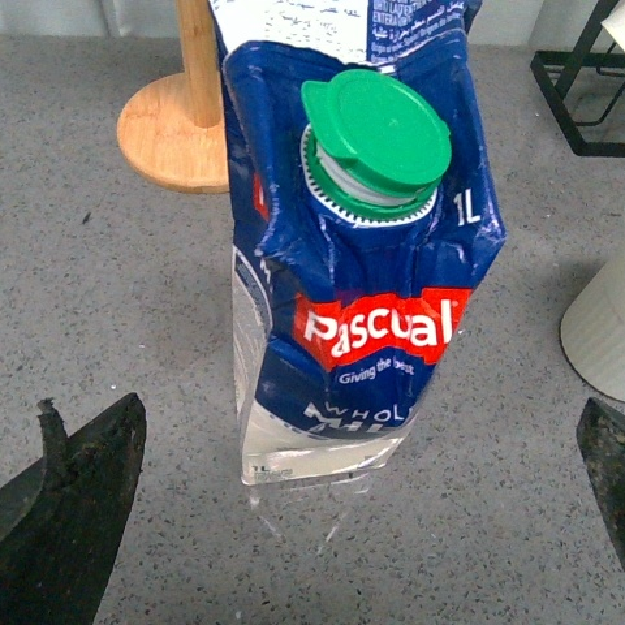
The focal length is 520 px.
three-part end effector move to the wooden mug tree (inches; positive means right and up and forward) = -4, +0, +13
